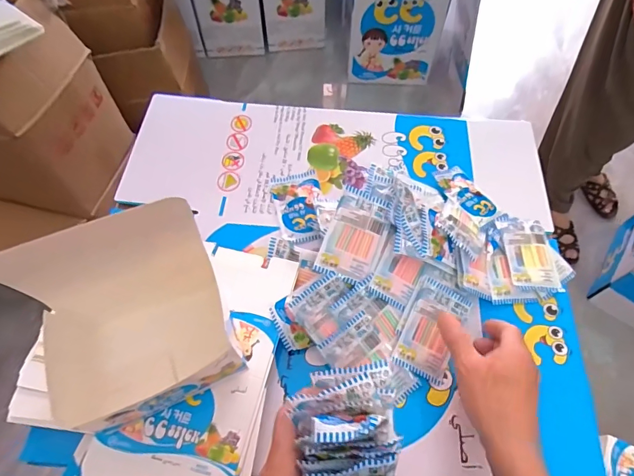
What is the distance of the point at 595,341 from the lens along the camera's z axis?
1114mm

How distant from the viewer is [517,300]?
19.20 inches

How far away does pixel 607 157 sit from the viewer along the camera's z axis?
0.941 metres

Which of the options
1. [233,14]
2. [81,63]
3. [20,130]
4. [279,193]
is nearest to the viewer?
[279,193]

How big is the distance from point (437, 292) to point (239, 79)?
4.484 ft

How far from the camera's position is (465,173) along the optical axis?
575 mm

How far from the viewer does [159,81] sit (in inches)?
42.72

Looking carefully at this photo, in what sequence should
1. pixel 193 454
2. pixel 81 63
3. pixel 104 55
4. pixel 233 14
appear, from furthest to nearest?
pixel 233 14, pixel 104 55, pixel 81 63, pixel 193 454

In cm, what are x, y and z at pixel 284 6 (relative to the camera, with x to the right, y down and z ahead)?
(-10.9, -78.3, 143.1)

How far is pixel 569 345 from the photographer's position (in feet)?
1.507

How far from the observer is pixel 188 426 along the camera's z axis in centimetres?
39.6

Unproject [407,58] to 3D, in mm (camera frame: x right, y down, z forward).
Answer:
(311, -608, 1410)

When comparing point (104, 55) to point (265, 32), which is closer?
point (104, 55)

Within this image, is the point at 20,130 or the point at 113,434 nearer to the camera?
the point at 113,434

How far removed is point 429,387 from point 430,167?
30.3 centimetres

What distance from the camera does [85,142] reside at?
89.1cm

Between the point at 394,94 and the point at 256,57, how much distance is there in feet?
1.742

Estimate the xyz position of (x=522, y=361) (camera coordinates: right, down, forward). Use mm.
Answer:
(190, 114, 368)

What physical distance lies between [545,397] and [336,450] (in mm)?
276

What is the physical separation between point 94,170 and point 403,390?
32.92 inches

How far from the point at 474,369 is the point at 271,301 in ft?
0.731

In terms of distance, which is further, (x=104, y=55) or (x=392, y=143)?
(x=104, y=55)

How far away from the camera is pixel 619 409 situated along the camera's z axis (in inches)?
41.04
